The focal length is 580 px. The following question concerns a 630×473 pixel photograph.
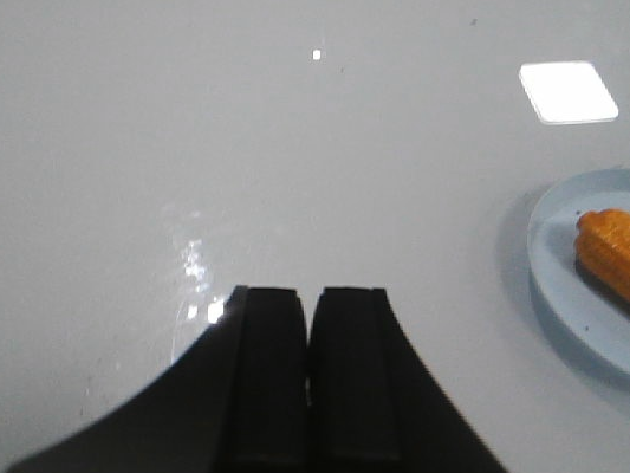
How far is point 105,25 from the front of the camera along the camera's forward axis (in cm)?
59.5

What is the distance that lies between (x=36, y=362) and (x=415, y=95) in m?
0.39

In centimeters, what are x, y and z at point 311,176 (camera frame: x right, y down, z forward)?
(-0.3, -5.0, 48.4)

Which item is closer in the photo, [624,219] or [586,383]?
[586,383]

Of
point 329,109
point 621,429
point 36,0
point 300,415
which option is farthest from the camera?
point 36,0

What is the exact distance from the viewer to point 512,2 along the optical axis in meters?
0.65

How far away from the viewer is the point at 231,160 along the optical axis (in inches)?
19.33

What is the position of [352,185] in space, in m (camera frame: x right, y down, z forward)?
(0.031, -0.043, 0.479)

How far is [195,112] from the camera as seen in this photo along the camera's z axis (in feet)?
1.72

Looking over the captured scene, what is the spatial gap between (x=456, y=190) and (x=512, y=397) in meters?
0.17

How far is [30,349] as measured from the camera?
385 millimetres

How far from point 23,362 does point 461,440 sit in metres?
0.37

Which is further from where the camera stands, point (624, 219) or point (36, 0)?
point (36, 0)

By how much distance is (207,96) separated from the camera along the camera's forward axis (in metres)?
0.54

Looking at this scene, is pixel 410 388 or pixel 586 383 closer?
pixel 410 388

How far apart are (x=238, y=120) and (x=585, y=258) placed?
306mm

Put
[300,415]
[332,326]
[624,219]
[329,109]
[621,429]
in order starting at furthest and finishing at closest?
[329,109] > [624,219] > [621,429] > [332,326] > [300,415]

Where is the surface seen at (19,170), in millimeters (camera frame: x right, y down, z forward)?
(-243, -54, 475)

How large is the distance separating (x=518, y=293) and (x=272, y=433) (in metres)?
0.38

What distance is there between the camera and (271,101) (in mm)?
537

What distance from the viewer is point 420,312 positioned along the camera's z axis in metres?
0.41

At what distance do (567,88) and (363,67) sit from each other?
200 mm

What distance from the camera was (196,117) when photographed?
521 mm
